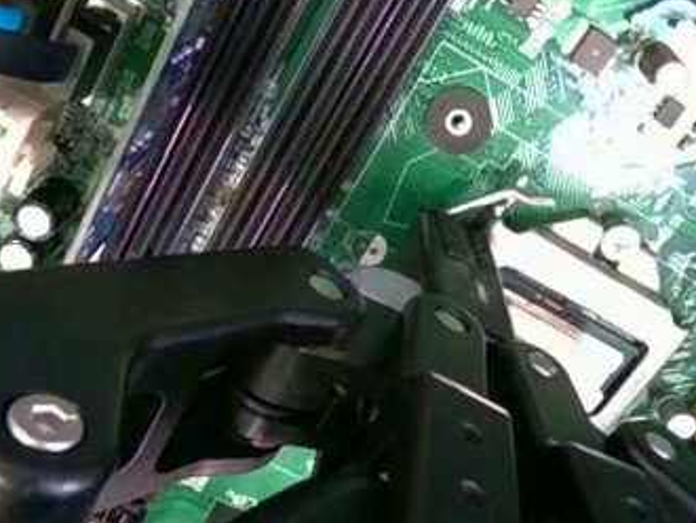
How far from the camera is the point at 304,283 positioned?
11.1cm

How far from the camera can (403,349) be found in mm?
110

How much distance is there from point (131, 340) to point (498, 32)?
8.7 cm

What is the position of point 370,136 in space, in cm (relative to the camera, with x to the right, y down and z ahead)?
(0.4, -2.2, 15.0)

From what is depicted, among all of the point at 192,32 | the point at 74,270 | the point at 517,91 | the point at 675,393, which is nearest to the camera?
the point at 74,270

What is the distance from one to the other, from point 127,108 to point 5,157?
0.082 feet

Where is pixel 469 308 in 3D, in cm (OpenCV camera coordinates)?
(1.8, 0.7, 12.6)

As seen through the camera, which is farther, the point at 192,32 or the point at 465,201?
the point at 465,201

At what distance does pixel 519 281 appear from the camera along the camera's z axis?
15.6cm

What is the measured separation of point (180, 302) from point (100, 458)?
0.092 feet

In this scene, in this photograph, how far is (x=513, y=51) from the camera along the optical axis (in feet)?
0.471

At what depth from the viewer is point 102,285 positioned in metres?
0.092

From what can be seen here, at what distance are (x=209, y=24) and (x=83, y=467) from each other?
84 millimetres

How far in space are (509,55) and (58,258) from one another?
0.090 m

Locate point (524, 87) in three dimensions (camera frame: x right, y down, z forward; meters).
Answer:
(0.031, -0.030, 0.146)

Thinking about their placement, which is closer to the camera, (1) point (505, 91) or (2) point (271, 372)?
(2) point (271, 372)

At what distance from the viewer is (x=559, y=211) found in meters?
0.155

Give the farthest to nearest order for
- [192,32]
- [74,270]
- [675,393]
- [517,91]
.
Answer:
1. [675,393]
2. [517,91]
3. [192,32]
4. [74,270]

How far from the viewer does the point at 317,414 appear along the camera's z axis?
0.108 m

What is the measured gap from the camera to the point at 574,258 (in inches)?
6.04

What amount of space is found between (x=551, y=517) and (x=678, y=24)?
79mm

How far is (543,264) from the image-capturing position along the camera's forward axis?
0.154 metres

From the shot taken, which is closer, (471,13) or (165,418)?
(165,418)
